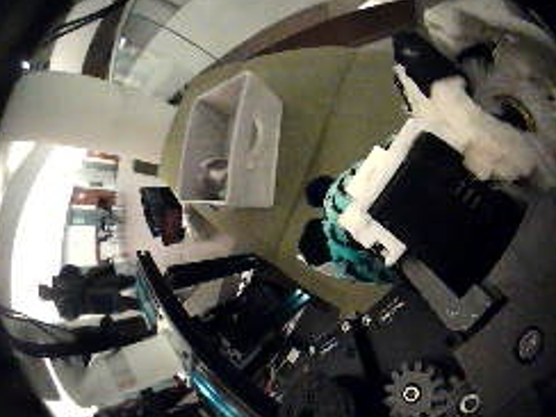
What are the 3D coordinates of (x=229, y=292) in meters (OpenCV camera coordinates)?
(-0.238, 0.393, 0.744)

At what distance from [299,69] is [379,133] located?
0.37m

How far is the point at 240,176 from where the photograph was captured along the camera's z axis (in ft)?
1.25

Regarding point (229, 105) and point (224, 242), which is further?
point (224, 242)

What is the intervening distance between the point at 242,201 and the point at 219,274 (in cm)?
25.8

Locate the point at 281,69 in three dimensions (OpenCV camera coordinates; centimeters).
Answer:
(0.0, -51.0, 52.6)

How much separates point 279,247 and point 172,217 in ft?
3.77

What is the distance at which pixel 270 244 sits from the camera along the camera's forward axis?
50.0 cm

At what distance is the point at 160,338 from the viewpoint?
0.911ft

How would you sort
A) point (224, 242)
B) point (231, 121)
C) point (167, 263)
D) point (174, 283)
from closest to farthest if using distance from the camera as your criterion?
point (174, 283) → point (231, 121) → point (224, 242) → point (167, 263)

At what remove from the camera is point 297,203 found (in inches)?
17.82

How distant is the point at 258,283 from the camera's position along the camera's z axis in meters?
0.64

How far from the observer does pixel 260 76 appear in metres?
0.58

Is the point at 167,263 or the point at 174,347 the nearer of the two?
the point at 174,347

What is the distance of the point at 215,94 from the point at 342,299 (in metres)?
0.68

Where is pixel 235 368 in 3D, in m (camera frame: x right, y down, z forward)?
(-0.091, 0.306, 0.246)

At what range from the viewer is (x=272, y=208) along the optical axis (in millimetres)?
499

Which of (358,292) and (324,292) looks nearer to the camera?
(358,292)

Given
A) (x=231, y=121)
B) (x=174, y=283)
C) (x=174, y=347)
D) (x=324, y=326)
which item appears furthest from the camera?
(x=231, y=121)

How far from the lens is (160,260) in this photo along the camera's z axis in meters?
2.11

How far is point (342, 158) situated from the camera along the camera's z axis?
389 millimetres

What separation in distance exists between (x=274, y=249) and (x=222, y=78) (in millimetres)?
873

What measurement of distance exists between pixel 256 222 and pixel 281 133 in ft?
0.93
